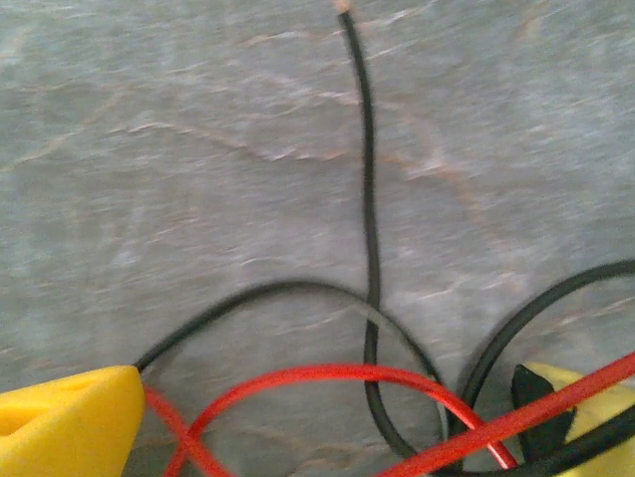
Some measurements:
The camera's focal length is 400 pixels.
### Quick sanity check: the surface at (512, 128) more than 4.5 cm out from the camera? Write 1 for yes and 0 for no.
1

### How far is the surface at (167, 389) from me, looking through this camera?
Approx. 10.6 cm.

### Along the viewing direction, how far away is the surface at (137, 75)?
Approx. 13.2 cm.

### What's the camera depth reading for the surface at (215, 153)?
Approx. 12.1 cm.

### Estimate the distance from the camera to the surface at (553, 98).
Approx. 11.3 cm.

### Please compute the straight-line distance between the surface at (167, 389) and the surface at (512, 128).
Approx. 12.0 cm.

